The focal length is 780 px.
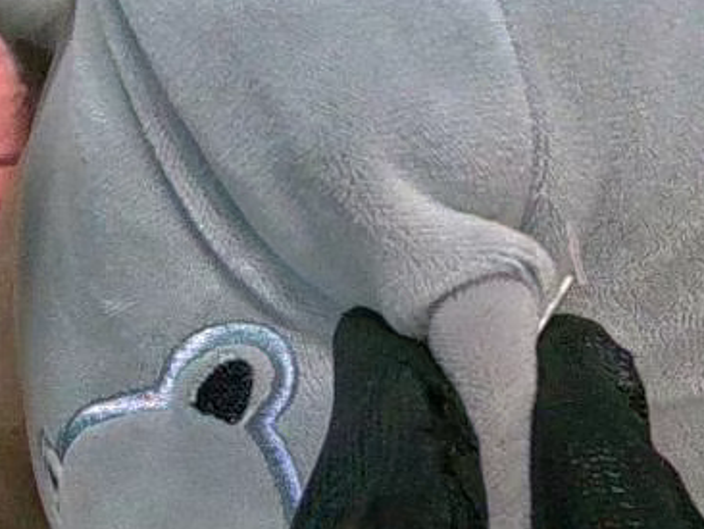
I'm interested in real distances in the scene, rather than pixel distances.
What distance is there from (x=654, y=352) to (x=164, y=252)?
7.6 cm

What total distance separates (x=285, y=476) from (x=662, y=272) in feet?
0.21

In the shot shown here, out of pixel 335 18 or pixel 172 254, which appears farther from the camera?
pixel 172 254

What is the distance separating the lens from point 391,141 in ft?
0.29

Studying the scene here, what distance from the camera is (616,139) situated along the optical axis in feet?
0.33

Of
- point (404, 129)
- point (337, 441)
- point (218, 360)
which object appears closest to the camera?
point (337, 441)

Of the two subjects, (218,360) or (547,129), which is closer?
(547,129)

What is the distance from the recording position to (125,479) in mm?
133

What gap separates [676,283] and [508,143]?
0.125ft

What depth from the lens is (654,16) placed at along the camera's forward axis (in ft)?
0.33

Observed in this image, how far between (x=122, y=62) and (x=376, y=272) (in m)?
0.05

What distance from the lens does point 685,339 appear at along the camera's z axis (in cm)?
11.0

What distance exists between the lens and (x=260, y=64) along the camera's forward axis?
97 millimetres

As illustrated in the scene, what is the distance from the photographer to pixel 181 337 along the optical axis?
12.4cm

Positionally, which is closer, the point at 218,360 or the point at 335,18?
the point at 335,18

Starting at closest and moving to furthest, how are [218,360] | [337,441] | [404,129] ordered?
[337,441] < [404,129] < [218,360]

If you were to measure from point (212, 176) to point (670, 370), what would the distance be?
0.236 ft

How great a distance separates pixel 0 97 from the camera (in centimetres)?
52.1

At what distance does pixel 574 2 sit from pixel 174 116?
0.06 metres

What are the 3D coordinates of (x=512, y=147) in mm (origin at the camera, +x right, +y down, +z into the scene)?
(18, -13, 88)

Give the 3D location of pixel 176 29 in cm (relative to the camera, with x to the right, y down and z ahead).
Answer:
(-2.3, -3.1, 10.4)

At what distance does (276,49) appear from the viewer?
96mm

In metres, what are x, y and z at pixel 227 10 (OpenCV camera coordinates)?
(-0.015, -0.032, 0.100)
